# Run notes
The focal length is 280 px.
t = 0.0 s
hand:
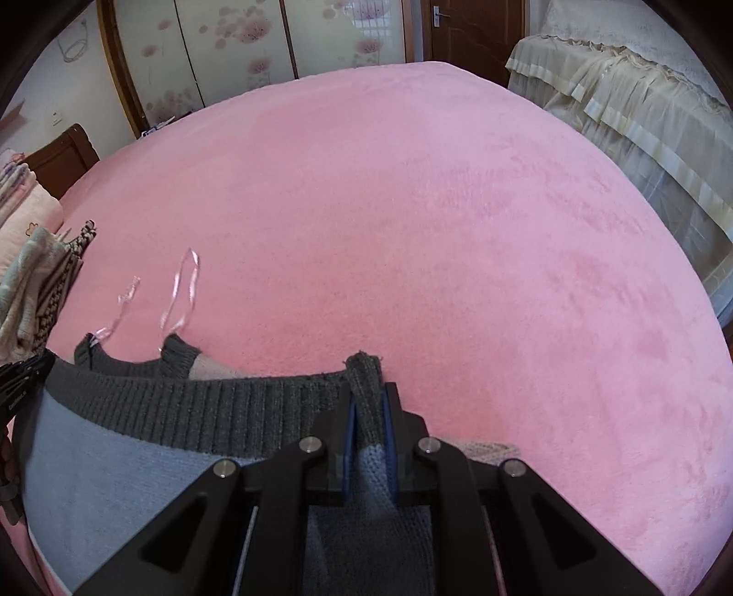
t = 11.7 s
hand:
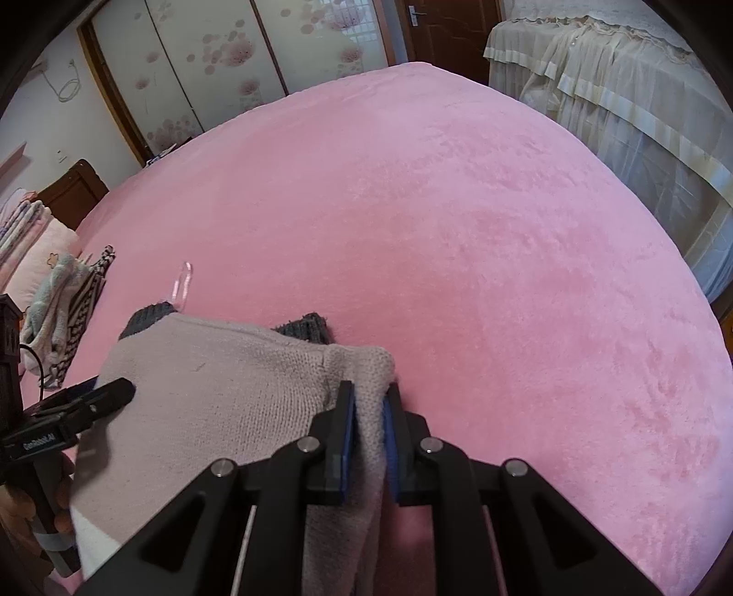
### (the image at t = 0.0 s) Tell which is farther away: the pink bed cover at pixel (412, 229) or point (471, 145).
Point (471, 145)

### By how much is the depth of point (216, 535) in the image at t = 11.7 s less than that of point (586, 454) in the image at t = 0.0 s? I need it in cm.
5.0 cm

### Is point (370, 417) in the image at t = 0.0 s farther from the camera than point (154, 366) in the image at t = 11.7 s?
No

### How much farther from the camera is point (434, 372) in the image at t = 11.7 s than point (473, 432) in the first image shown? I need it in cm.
3.5 cm

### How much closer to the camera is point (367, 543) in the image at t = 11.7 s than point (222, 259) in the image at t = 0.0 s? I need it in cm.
9.6 cm

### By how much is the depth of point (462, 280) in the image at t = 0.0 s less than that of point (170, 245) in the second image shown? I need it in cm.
16.6 cm

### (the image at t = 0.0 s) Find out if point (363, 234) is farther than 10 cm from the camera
Yes

